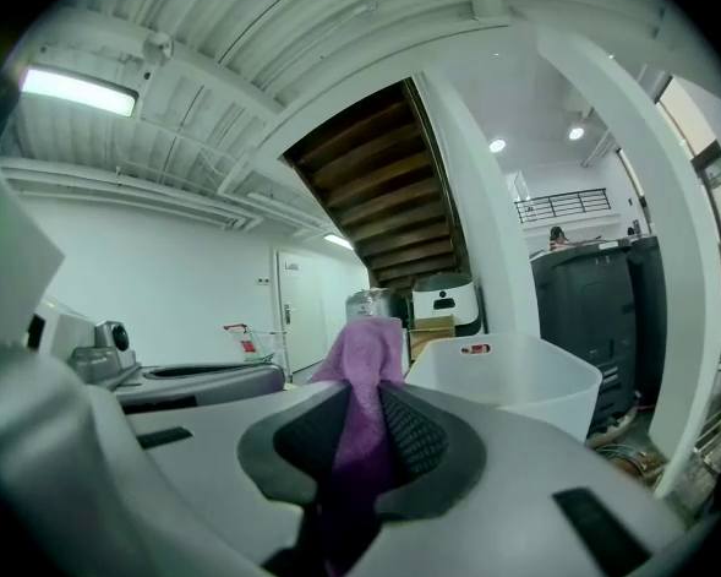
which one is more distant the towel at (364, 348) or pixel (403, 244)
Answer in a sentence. My answer is pixel (403, 244).
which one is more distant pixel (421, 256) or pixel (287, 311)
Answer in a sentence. My answer is pixel (287, 311).
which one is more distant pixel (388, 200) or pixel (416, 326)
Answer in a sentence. My answer is pixel (388, 200).
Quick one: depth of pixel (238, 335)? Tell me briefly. 2.11 m.
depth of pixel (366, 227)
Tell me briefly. 2.22 m.
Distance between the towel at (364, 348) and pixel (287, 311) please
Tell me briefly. Roughly 3.04 m in a straight line.
